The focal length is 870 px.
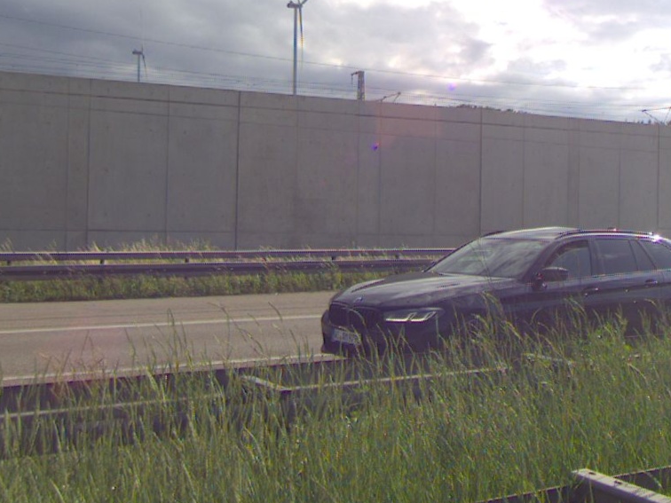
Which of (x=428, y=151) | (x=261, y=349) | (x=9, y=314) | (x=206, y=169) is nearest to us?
(x=261, y=349)

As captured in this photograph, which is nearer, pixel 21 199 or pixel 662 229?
pixel 21 199

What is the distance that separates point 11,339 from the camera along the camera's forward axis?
1049cm

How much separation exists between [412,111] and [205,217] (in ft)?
28.7

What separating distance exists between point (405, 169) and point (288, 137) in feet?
15.8

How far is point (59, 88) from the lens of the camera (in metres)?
23.8

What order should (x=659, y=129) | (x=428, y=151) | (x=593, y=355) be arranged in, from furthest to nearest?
(x=659, y=129), (x=428, y=151), (x=593, y=355)

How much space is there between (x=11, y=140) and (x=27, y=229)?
2.35 metres

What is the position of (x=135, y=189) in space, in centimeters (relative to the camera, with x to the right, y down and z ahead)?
(-586, -174, 2518)

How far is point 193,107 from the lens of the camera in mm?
26028

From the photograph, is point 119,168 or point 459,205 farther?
point 459,205

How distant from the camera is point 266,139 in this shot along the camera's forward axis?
27517 millimetres

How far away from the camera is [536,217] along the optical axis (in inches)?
1346

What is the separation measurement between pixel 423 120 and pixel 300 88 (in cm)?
516

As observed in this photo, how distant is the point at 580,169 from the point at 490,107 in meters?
5.33

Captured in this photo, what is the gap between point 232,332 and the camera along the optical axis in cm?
1140

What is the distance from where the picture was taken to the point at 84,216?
24.4 meters

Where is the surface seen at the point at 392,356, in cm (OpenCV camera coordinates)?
(61, 107, 953)

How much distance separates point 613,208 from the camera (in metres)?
36.7

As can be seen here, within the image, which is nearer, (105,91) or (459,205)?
(105,91)

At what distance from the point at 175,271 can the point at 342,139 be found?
11.1m

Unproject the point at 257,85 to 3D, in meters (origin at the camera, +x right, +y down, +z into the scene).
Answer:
(-2.46, -5.03, 27.27)

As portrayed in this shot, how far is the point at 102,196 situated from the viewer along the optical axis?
24658 millimetres
